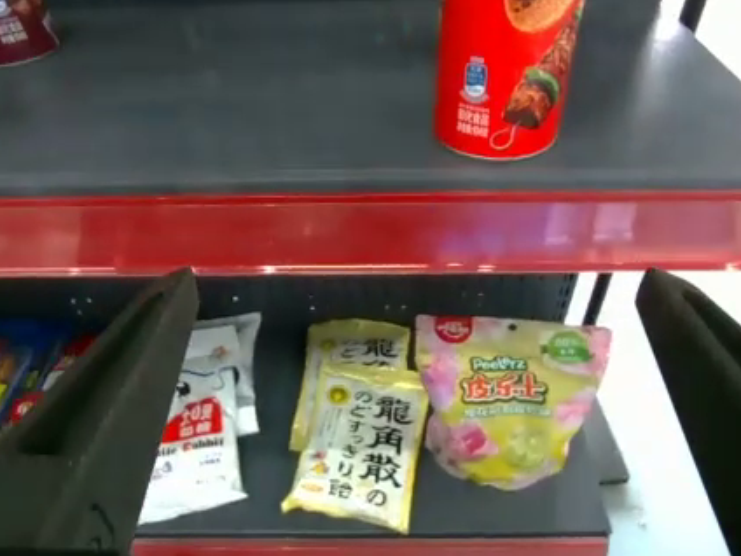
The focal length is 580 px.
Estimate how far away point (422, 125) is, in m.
0.308
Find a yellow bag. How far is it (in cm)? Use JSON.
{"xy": [355, 474], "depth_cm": 60.5}
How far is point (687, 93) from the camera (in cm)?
33.6
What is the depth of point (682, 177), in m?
0.269
